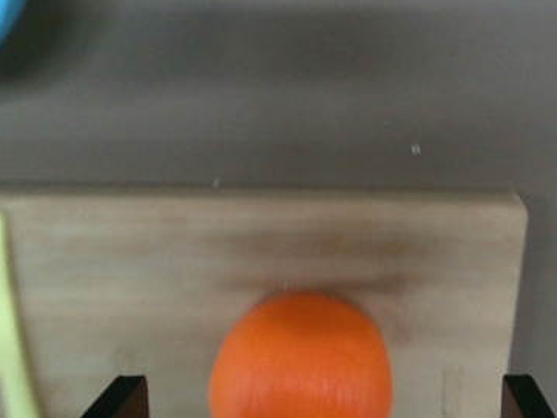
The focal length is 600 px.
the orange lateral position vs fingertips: 14 mm left
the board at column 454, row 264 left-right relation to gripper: right
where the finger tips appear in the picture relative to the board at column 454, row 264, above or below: below
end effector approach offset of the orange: 55 mm
